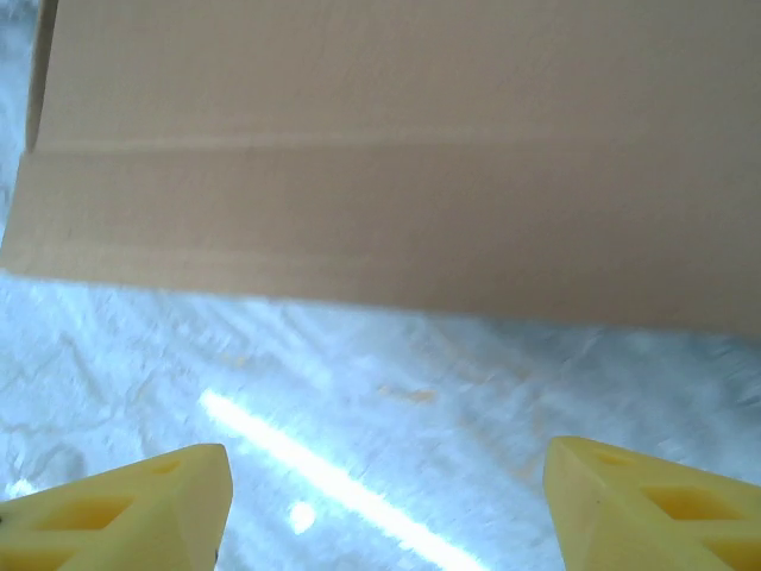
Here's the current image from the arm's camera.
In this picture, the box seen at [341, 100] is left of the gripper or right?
Left.

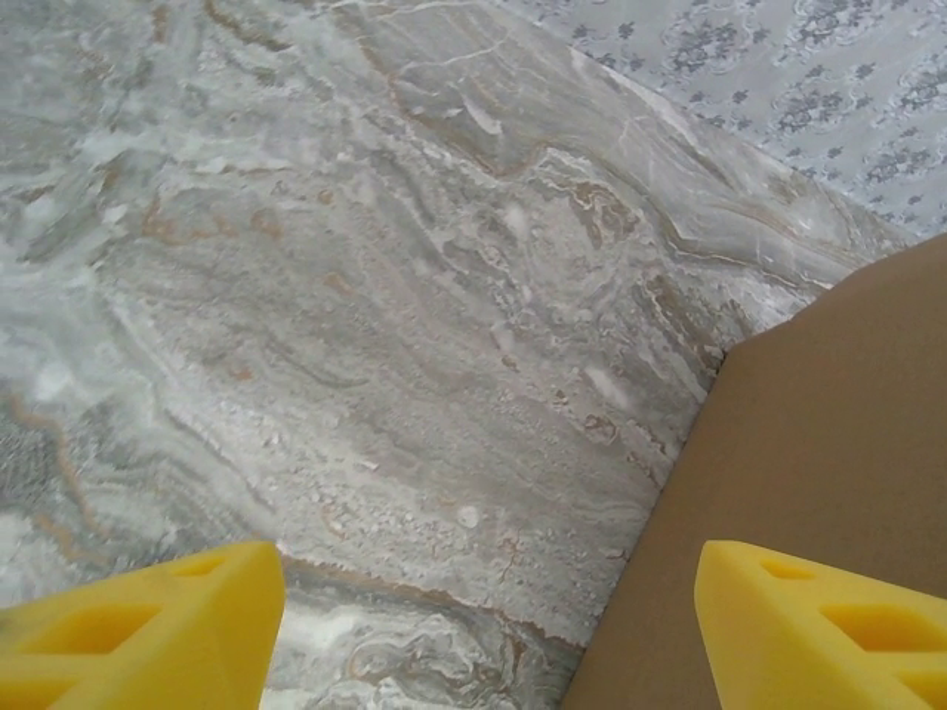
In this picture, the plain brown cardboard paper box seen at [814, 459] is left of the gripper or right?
Right.

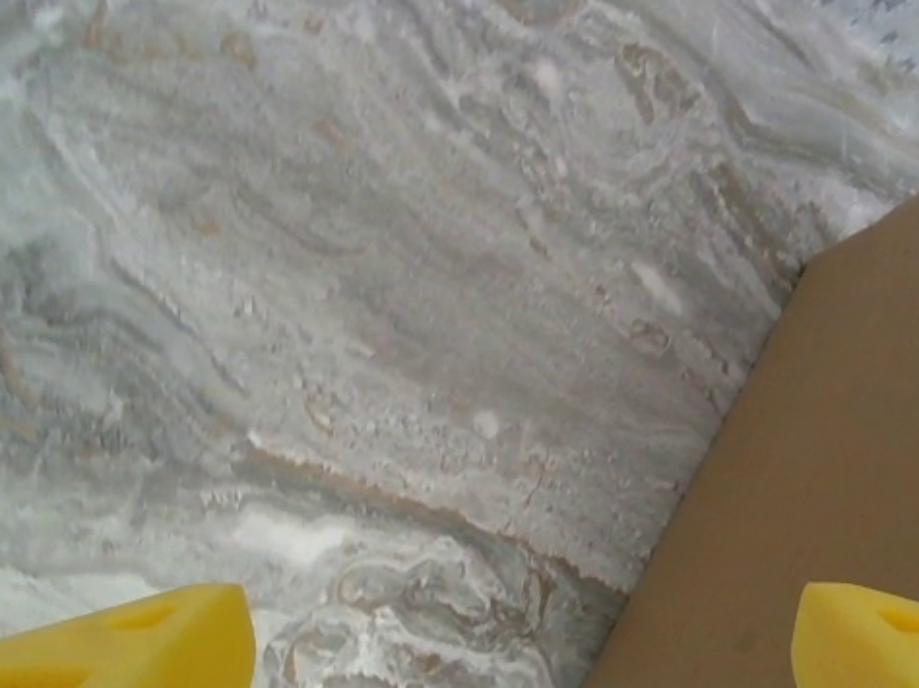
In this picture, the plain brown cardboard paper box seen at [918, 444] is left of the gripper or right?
Right.

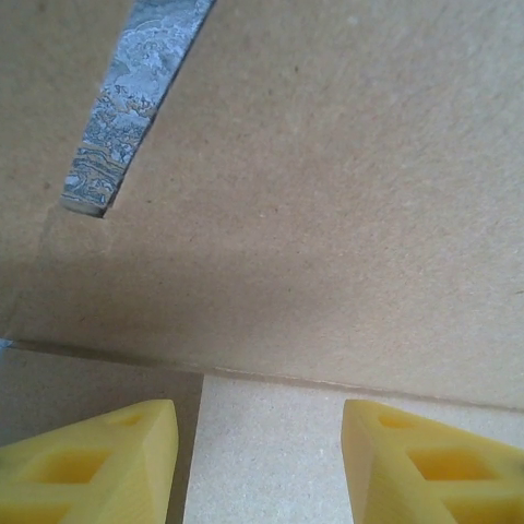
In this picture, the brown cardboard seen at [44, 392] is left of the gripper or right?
Left.

